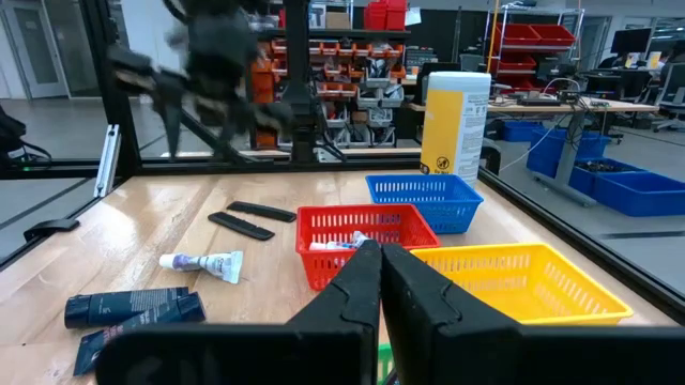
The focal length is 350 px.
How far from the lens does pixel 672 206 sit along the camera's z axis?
225.4 cm

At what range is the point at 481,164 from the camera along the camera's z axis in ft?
2.628

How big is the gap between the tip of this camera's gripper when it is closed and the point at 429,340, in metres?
0.050

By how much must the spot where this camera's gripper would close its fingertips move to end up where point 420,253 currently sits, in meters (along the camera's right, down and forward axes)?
(0.069, 0.045, 0.249)

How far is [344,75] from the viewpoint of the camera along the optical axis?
2370 millimetres

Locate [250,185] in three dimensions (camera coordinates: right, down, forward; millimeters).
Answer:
(-191, -16, 708)

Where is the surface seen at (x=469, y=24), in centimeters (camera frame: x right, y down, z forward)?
(128.5, -173.3, 349.4)

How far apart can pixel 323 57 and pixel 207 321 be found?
2227mm

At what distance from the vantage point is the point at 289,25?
64.9 cm

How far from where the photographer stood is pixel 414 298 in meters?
0.068

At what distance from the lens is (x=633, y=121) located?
4.093 meters

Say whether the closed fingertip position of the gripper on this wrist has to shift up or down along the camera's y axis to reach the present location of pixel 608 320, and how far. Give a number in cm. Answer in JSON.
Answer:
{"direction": "down", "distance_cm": 8.7}

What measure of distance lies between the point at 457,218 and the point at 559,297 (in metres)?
0.183

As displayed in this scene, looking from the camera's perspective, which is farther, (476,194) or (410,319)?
(476,194)

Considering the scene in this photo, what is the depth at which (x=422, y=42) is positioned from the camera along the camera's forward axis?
11.488ft

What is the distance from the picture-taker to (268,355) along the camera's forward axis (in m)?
0.034

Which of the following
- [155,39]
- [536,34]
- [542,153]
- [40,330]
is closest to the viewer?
[40,330]

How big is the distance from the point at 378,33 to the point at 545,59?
2.348m

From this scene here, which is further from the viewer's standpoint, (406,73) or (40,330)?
(406,73)

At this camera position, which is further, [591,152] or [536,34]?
[536,34]

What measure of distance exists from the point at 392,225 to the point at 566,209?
2475 mm

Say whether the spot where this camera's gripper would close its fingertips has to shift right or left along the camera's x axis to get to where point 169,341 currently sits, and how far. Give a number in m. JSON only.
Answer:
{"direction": "left", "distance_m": 0.028}

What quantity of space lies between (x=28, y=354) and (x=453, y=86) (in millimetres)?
653

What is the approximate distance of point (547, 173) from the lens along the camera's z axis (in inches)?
117.43

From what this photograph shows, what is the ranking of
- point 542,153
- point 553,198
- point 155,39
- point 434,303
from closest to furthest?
point 434,303, point 553,198, point 542,153, point 155,39

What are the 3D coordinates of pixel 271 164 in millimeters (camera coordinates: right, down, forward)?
(-165, -66, 784)

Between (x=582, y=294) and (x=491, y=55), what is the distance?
3731 millimetres
